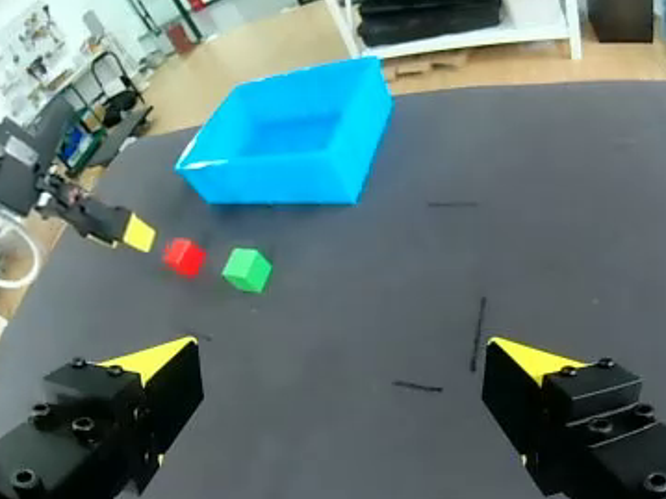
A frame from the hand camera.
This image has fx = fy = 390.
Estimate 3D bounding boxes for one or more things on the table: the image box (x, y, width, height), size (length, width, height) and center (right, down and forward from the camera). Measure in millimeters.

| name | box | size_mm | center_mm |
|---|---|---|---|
| green cube | [223, 249, 48, 44] | [33, 32, 27] | [-80, 24, 371] |

